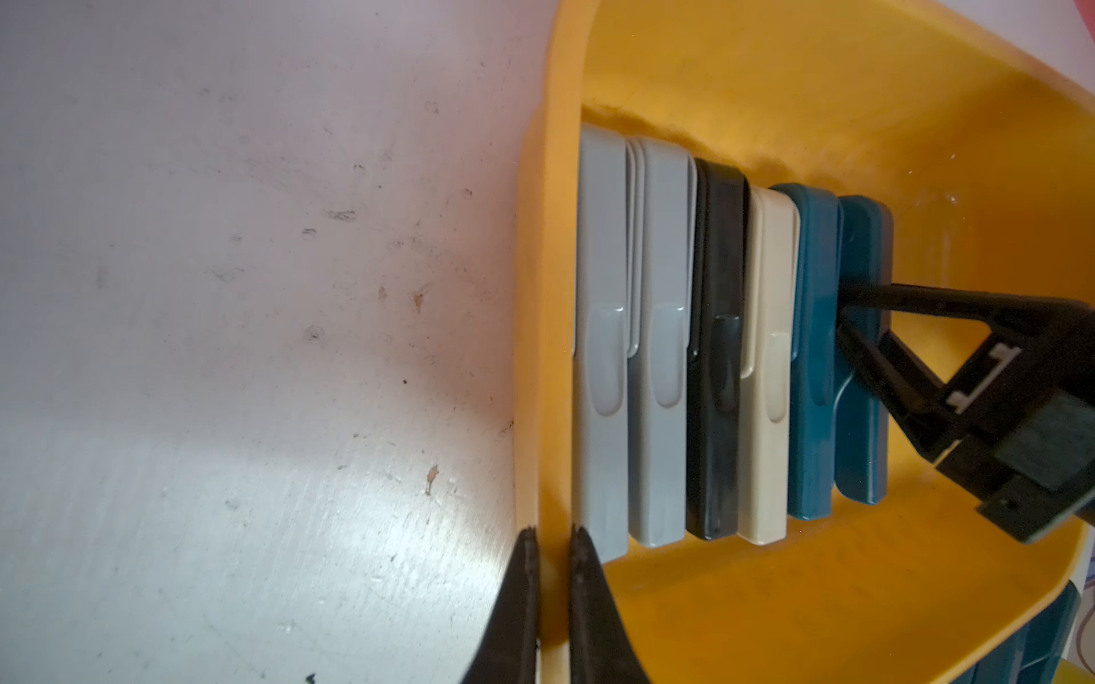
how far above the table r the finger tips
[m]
~0.061 m

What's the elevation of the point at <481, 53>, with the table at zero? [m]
~0.000 m

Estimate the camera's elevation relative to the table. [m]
~0.144 m

